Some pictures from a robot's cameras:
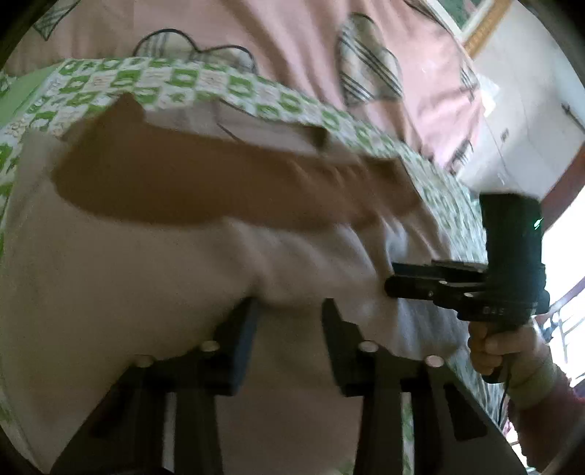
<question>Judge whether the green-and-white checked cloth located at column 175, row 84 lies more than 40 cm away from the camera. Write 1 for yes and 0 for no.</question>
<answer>0</answer>
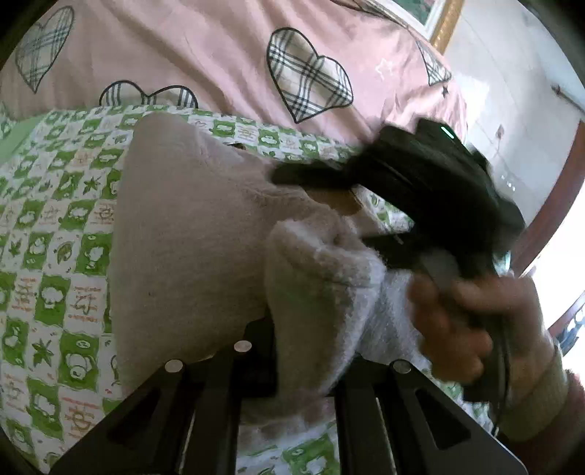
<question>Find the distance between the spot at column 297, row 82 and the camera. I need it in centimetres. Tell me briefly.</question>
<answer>Somewhere near 35.5 cm.</answer>
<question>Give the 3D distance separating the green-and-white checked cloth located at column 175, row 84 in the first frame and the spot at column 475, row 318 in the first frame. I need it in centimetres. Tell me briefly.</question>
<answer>My estimate is 39.3 cm.</answer>
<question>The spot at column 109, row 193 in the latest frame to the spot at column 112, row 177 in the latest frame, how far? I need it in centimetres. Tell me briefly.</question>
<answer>My estimate is 2.8 cm.</answer>
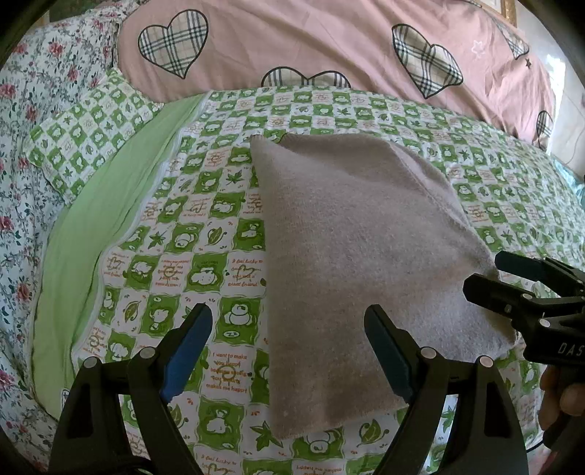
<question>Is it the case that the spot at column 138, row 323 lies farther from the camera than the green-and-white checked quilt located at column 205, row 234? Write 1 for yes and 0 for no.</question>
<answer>0</answer>
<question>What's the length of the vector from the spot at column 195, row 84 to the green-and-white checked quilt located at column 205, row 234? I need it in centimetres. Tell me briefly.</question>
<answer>Estimated: 46.4 cm.</answer>
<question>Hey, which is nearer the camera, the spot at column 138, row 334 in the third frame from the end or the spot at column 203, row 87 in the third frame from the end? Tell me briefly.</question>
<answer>It's the spot at column 138, row 334 in the third frame from the end.</answer>
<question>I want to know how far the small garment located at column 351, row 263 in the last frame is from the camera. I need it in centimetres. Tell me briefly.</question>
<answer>Roughly 15.4 cm.</answer>
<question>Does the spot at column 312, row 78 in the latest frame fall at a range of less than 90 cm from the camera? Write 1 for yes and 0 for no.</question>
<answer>1</answer>
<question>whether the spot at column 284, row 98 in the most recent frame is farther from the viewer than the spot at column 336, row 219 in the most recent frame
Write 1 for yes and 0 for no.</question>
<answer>1</answer>
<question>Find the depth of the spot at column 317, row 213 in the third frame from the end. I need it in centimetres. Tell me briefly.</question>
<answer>I'd estimate 19.0 cm.</answer>
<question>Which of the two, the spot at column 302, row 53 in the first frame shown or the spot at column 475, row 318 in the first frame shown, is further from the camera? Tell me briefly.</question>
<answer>Farther: the spot at column 302, row 53 in the first frame shown</answer>
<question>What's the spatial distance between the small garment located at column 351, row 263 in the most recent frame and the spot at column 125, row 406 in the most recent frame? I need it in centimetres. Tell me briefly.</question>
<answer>I'd say 24.7 cm.</answer>
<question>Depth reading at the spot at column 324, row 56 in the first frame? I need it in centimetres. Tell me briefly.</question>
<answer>It's roughly 28.6 cm from the lens.</answer>
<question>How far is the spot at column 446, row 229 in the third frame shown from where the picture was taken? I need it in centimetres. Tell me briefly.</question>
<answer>The depth is 18.3 cm.</answer>
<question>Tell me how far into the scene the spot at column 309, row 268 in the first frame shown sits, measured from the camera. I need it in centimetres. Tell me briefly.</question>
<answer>Approximately 15.4 cm.</answer>
